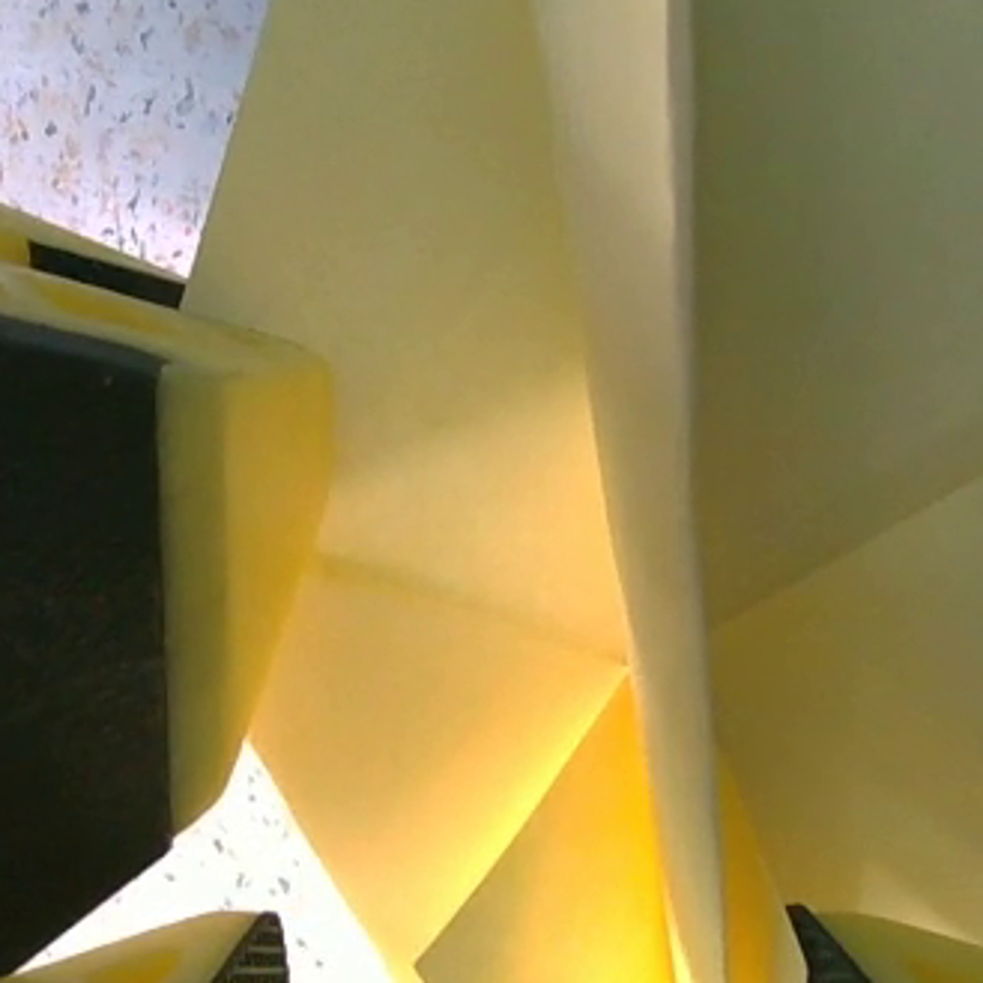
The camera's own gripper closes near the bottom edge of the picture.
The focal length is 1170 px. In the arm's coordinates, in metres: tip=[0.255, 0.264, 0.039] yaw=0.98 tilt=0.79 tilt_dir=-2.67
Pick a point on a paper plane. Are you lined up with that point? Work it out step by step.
Paper plane: at (900, 377)
Spot straight below the gripper: (673, 893)
Offset right in the picture ≈ 0.016 m
Offset up in the picture ≈ 0.047 m
Picture right, in the arm's axes = (cos(yaw), sin(yaw)) = (cos(0.98), sin(0.98)) = (0.557, 0.830)
Picture up, in the arm's axes = (-sin(yaw), cos(yaw)) = (-0.830, 0.557)
Move = offset right × picture right + offset up × picture up = 0.016 × (0.557, 0.830) + 0.047 × (-0.830, 0.557) = (-0.030, 0.039) m
New position = tip + move = (0.255, 0.264) + (-0.030, 0.039) = (0.225, 0.303) m
Length of the move = √((-0.030)² + 0.039²) = 0.049 m
Lined up (within 0.02 m)? 0.049 ≥ 0.02, so no
